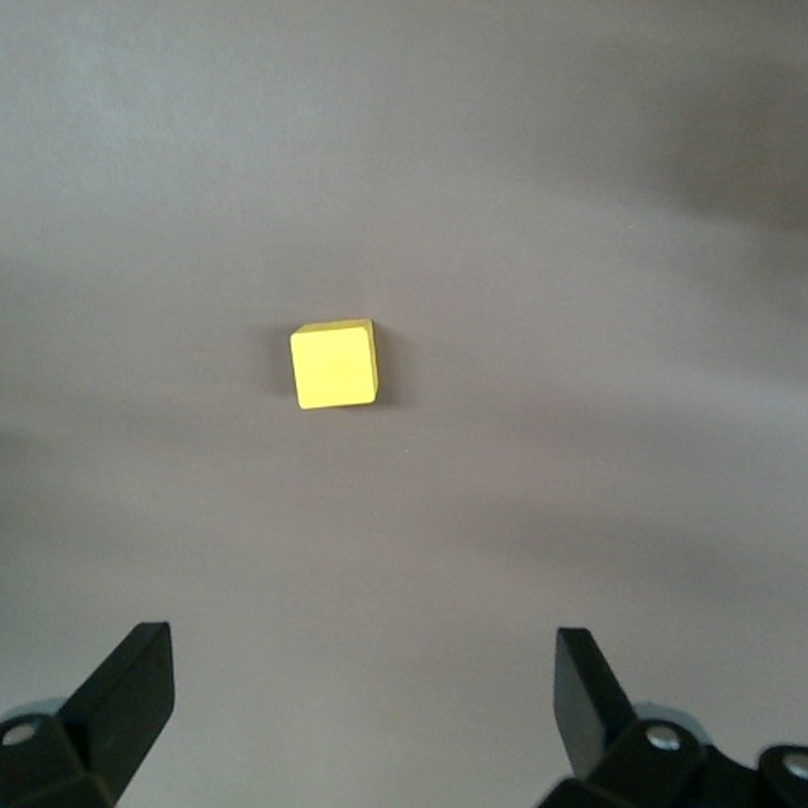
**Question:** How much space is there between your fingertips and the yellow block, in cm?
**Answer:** Approximately 26.9 centimeters.

